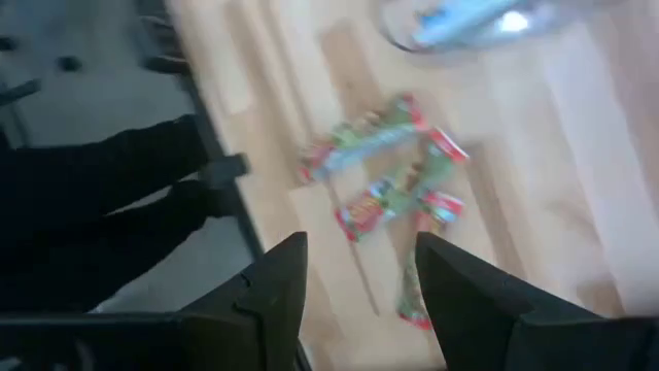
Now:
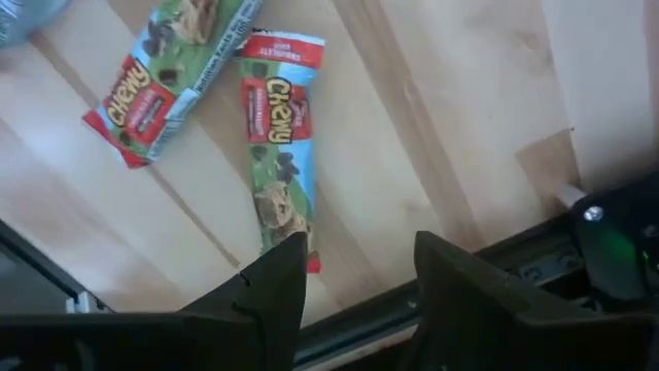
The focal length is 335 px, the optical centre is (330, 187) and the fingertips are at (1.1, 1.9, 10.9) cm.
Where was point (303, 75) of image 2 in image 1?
[449, 216]
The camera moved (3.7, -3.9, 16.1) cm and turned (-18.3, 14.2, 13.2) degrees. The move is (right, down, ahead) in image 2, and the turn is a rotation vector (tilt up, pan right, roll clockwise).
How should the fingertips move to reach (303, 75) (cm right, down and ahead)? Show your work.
Match in image 1: (449, 216)
Lens distortion: small
Corrected for the turn = (449, 216) rotated by (18.3, -14.2, -13.2) degrees = (355, 91)
Parallax in x = 355 - 303 = 52 px
Pixels from centre = 355 - 330 = 25 px
Depth = (focal length × move right - pixels from centre × move ahead) / parallax = (335 × 3.7 - 25 × 16.1) / 52 = (1239.5 - 402.5) / 52 = 837 / 52 = 16.1 cm
Right of the camera = (x - centre x) × depth / focal length = (303 - 330) × 16.1 / 335 = -1.3 cm
Down from the camera = (y - centre y) × depth / focal length = (75 - 187) × 16.1 / 335 = -5.4 cm
Offset = (right, down, depth) - fingertips = (-1.3, -5.4, 16.1) - (1.1, 1.9, 10.9) = (-2.4, -7.3, 5.2) cm
Would the fingertips close on that exact spot? no
